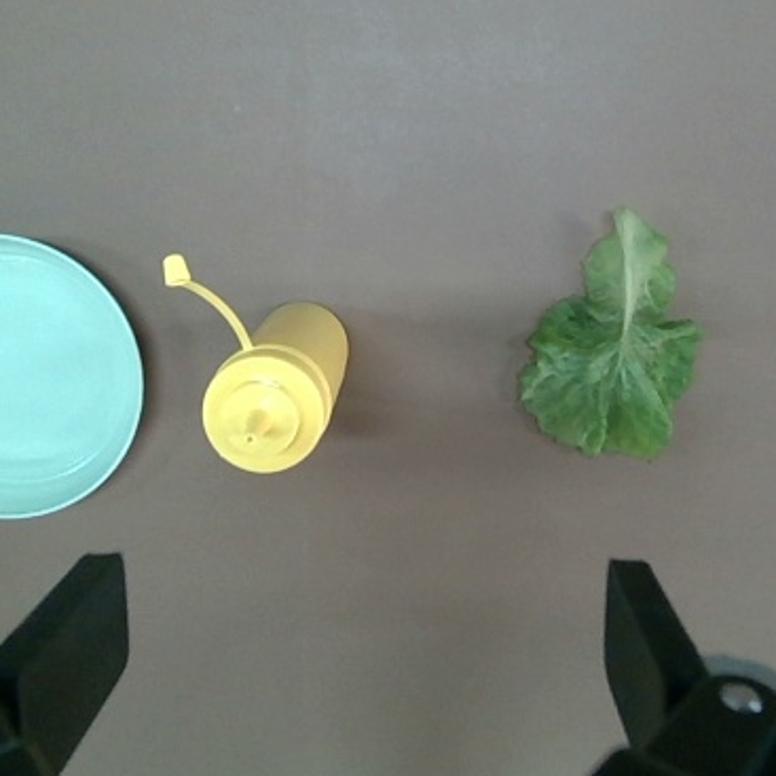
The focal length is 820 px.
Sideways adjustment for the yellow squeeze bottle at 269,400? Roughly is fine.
Should be 6 centimetres to the left.

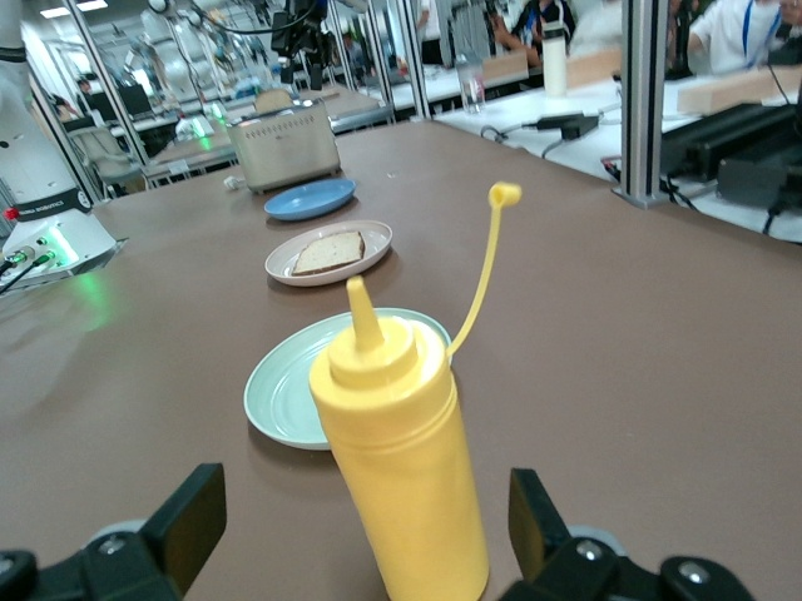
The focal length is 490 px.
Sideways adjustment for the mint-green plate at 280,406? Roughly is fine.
Should be 10 centimetres to the left.

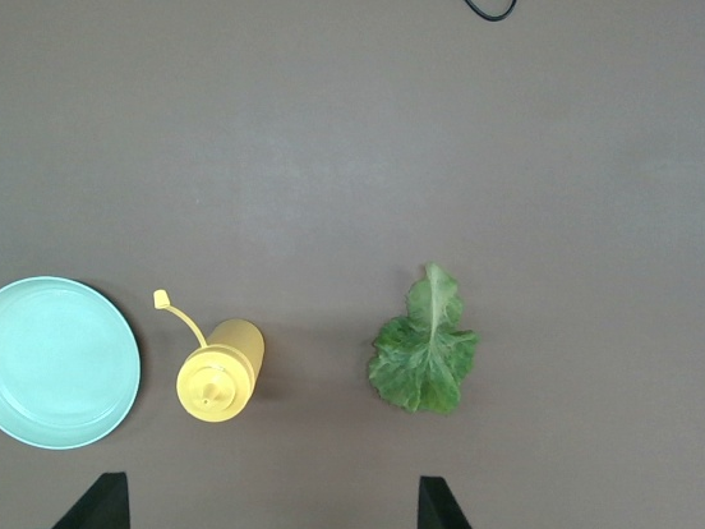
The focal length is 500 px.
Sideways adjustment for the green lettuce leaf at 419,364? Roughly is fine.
Should be 14 centimetres to the right.

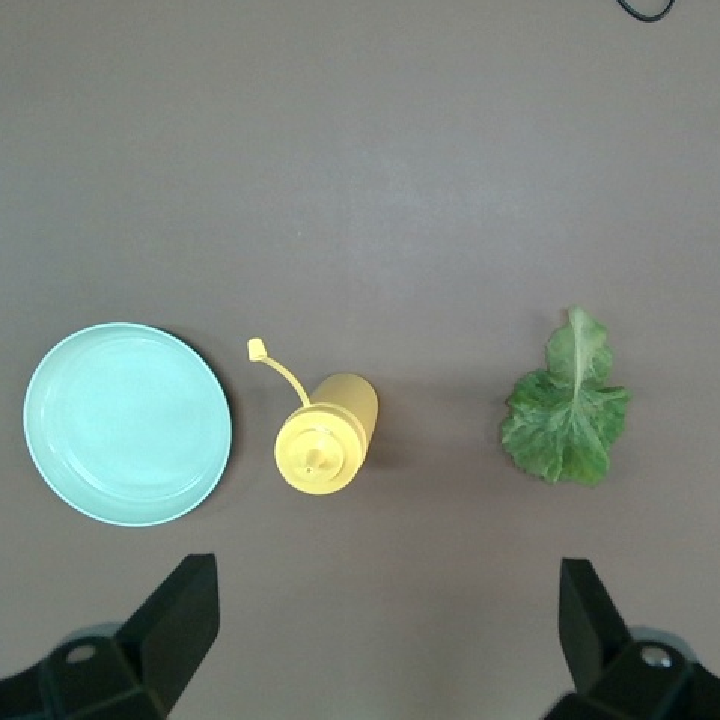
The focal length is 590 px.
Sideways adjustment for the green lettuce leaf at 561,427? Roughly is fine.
Should be 14 centimetres to the right.

